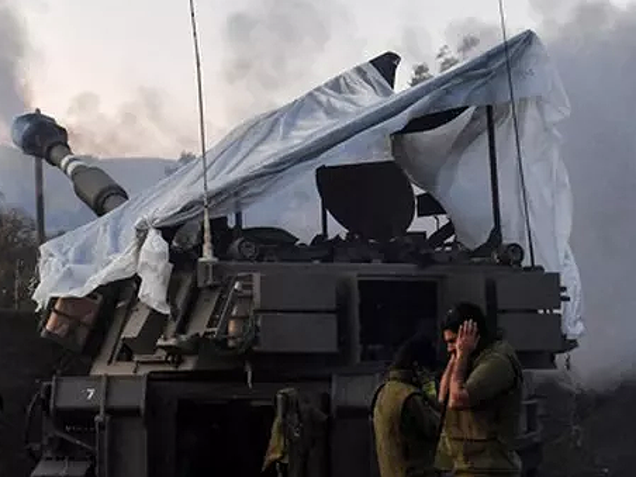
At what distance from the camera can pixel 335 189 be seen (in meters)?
15.1

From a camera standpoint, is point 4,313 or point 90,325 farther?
point 4,313

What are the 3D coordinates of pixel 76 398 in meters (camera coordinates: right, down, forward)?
(-1.87, 1.24, 12.71)

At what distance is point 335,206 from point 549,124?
2027 mm

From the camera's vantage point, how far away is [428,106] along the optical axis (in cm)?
1377

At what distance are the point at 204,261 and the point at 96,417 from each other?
1.48m

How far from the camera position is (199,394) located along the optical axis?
12757 millimetres

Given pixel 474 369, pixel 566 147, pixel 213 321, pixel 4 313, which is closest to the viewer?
pixel 474 369

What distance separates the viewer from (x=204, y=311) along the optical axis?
42.2 ft

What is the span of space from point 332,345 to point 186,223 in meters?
1.63

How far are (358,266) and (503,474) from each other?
4.46 m

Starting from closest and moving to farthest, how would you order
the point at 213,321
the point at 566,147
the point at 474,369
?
the point at 474,369 < the point at 213,321 < the point at 566,147

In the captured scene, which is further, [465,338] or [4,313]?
[4,313]

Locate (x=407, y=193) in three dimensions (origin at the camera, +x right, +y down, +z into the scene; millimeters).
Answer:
(805, -407, 15167)

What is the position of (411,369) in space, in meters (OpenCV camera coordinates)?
(0.52, 0.73, 9.31)

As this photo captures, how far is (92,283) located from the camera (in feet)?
43.8

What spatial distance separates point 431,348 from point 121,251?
430 centimetres

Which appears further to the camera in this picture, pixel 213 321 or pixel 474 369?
pixel 213 321

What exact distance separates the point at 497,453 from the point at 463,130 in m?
6.62

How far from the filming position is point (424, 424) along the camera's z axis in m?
9.09

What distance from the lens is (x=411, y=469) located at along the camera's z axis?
921 centimetres

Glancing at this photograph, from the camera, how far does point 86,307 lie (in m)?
14.1

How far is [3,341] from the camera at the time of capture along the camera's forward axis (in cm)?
1977
